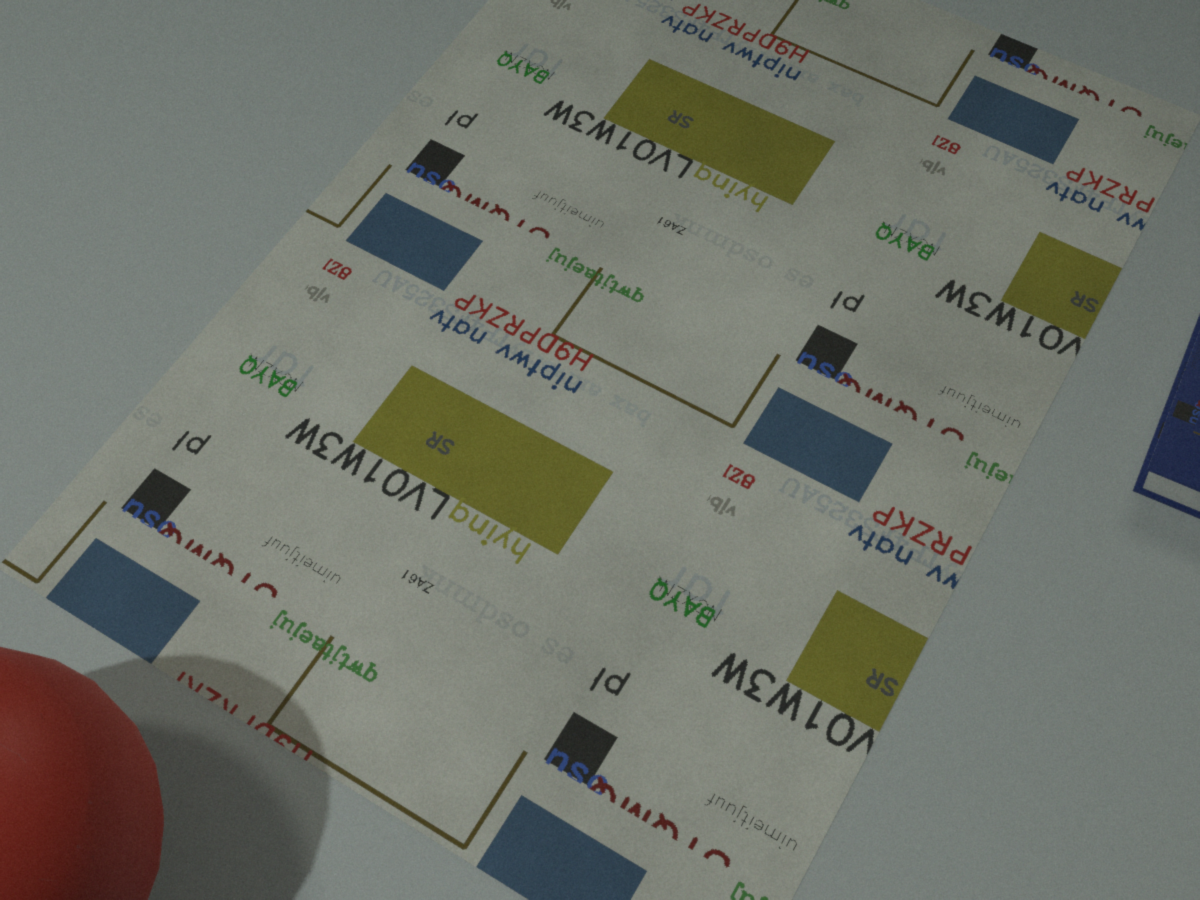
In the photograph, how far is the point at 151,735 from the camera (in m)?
0.346

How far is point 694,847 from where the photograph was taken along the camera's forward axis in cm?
33.3

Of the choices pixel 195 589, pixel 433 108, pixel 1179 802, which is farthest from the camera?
pixel 433 108

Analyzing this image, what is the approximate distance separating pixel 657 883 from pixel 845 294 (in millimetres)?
170

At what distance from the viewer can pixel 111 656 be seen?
1.167 feet

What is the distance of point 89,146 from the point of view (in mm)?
432

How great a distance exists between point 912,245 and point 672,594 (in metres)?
0.128

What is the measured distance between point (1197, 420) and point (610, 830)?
0.182 m

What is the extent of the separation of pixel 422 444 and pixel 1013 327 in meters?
0.165

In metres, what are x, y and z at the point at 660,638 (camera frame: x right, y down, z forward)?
(0.015, 0.046, 0.357)

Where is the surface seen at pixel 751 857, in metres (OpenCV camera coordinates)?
(0.035, 0.093, 0.331)

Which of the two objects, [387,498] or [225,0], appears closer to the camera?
[387,498]

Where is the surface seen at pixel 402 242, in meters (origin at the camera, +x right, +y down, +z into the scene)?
(-0.056, -0.059, 0.414)

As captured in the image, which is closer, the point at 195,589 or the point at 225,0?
the point at 195,589

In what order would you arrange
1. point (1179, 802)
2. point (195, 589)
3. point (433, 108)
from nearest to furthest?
point (1179, 802) → point (195, 589) → point (433, 108)

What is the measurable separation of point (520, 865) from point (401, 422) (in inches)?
4.77

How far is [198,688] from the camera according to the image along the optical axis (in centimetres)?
35.1

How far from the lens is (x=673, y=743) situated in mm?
344

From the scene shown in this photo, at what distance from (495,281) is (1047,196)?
162mm

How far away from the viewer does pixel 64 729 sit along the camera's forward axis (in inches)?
11.21

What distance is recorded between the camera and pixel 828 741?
1.129 feet

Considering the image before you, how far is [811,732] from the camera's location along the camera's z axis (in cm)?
34.5
